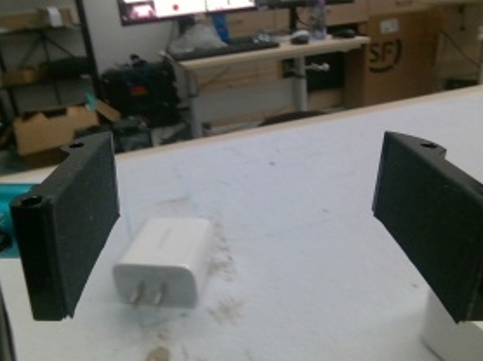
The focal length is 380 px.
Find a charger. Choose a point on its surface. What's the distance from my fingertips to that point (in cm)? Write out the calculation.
Where the fingertips would meet: at (247, 159), depth: about 11.2 cm
Charger: at (160, 269), depth: about 19.9 cm
Ahead = object depth - fingertip depth = 19.9 - 11.2 = 8.7 cm
Right of the fingertips: about -3.8 cm
Down from the fingertips: about 6.0 cm
Total distance = sqrt(ahead^2 + right^2 + down^2) = sqrt(8.7^2 + (-3.8)^2 + 6.0^2) = 11.2 cm
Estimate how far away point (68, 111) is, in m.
2.474
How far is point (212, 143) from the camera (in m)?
0.454
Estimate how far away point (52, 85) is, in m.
2.976
